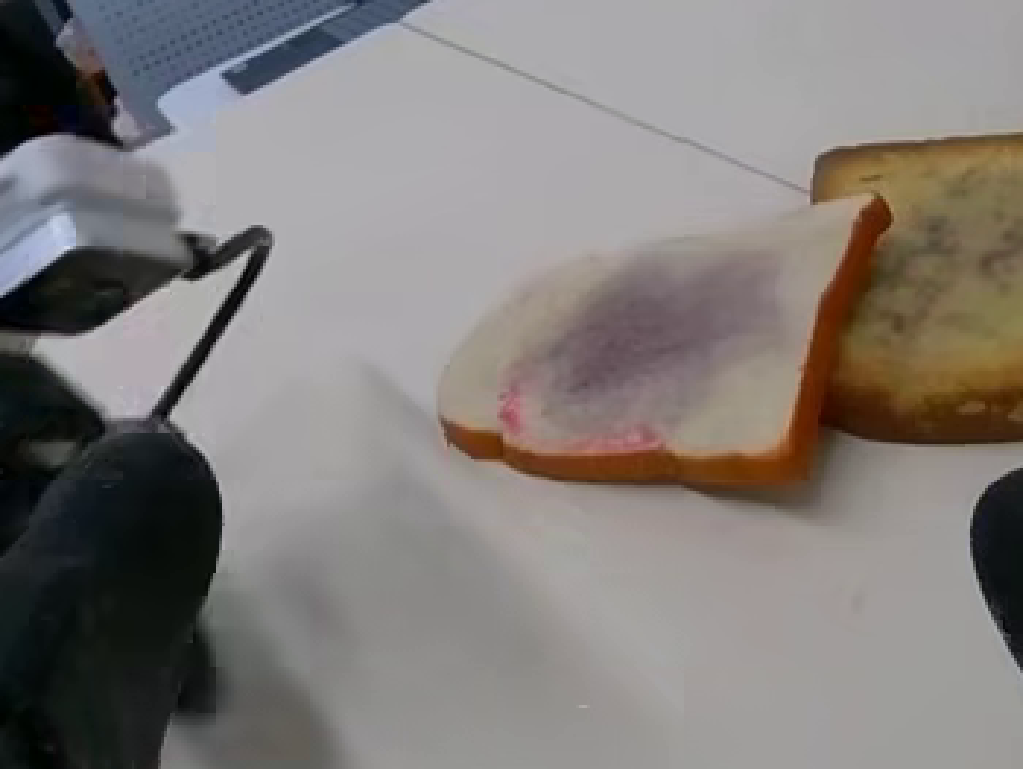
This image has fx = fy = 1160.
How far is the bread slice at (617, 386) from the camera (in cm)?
36.6
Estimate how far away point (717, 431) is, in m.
0.32
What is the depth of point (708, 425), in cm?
32.2
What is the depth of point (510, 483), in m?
0.35
